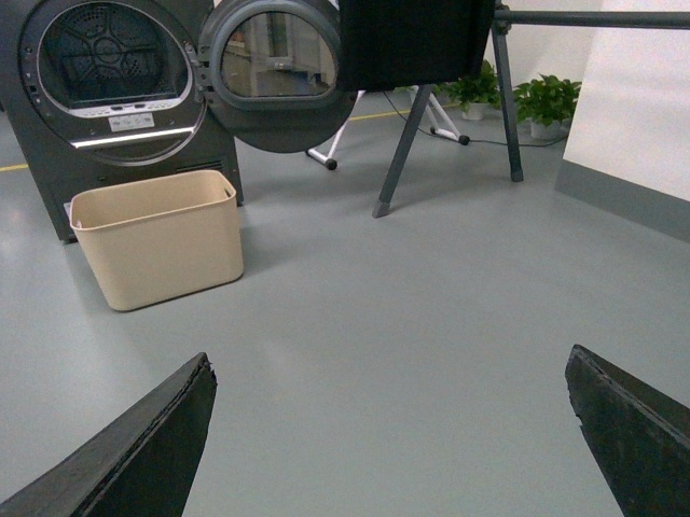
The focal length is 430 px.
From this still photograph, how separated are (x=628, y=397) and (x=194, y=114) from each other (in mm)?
1309

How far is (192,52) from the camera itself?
44.50 inches

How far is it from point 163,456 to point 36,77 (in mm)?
1294

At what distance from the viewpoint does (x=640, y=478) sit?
78 millimetres

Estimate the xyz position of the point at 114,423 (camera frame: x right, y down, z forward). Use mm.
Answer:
(-40, 28, 73)

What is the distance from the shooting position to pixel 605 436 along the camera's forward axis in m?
0.086

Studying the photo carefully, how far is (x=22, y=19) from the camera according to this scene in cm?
98.9

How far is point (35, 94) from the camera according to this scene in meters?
1.046

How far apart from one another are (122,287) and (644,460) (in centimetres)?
105.7

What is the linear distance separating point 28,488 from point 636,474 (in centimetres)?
10.1

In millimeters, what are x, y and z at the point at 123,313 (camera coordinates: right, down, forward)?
(-528, 120, 1015)

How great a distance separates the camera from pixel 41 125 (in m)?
1.073

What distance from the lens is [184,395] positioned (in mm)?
84

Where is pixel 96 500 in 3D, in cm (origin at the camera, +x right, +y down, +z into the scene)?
(-3.6, 3.4, 6.1)

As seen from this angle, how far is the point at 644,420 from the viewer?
76 millimetres

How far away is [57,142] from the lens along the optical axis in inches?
43.30

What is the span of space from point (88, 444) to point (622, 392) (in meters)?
0.096
